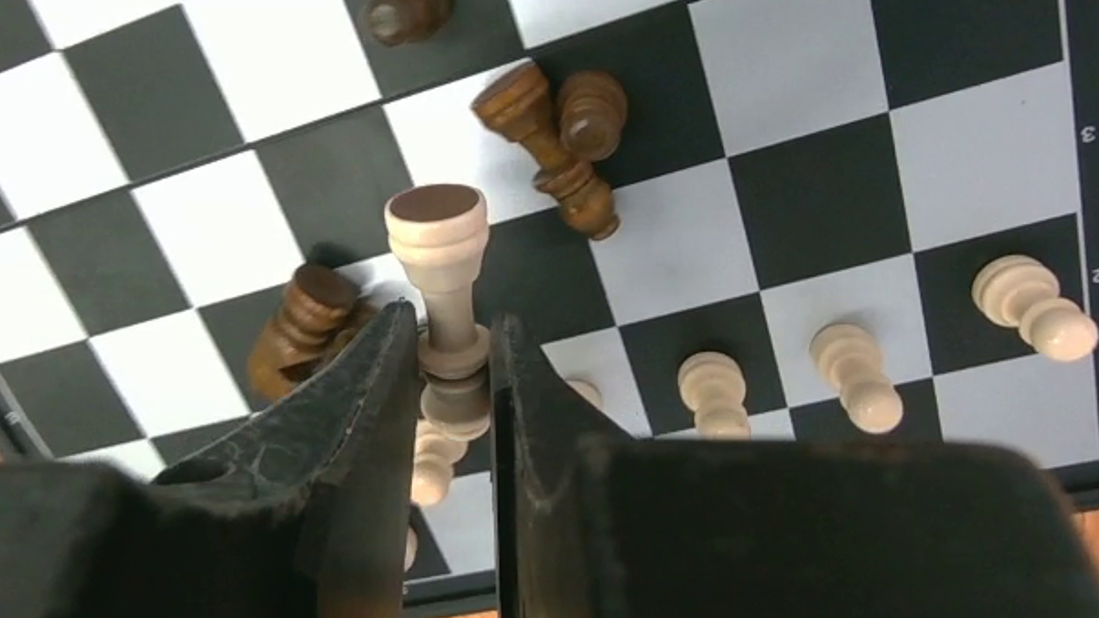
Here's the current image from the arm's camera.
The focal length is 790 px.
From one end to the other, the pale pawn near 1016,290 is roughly 2.7cm.
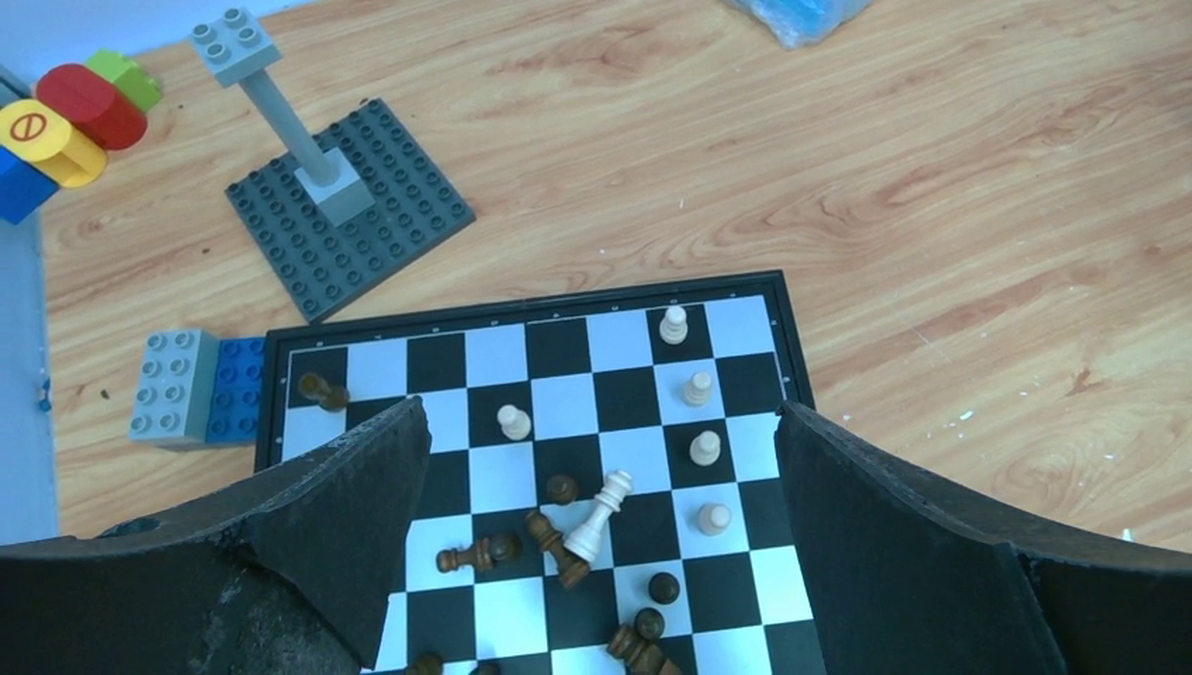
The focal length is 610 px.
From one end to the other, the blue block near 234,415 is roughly 6.4cm.
